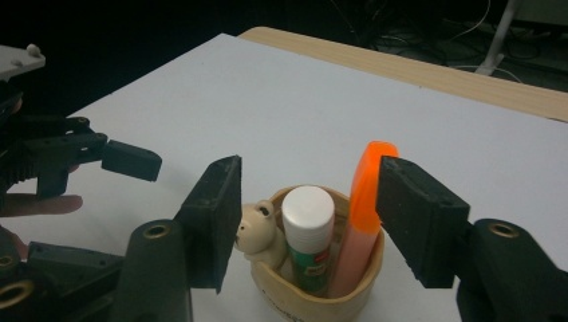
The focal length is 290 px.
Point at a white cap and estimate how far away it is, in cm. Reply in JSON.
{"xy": [308, 208], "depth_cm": 13.9}
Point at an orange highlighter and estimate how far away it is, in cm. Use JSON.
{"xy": [363, 222], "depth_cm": 14.0}
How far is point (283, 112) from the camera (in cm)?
37.4
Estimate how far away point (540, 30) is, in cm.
151.9
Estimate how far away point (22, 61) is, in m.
0.160
